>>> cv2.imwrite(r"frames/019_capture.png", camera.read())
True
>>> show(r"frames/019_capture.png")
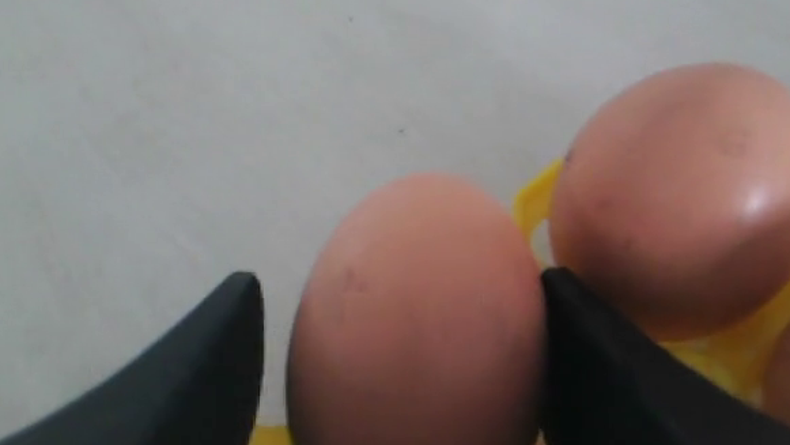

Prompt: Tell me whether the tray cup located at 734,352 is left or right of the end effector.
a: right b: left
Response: a: right

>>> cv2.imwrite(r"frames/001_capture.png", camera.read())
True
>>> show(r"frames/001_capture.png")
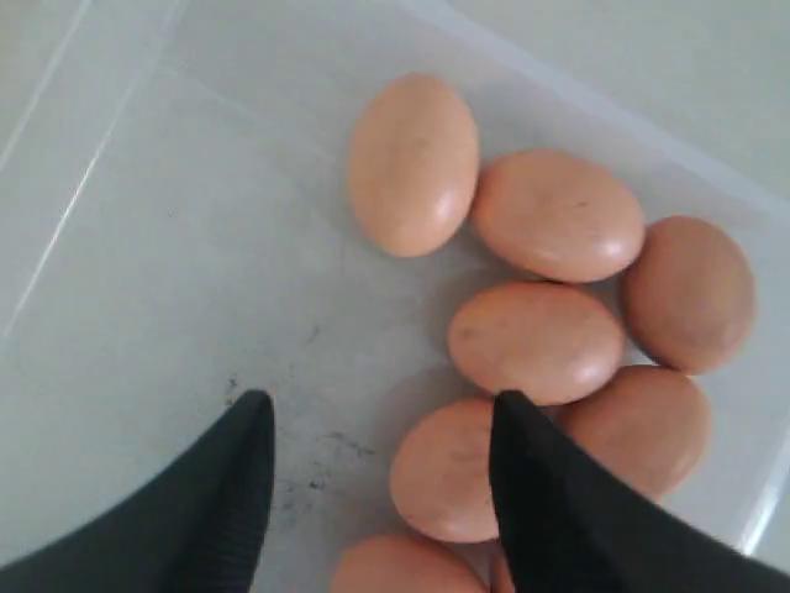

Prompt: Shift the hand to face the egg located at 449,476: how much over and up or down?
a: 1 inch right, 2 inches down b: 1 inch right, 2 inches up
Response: a: 1 inch right, 2 inches down

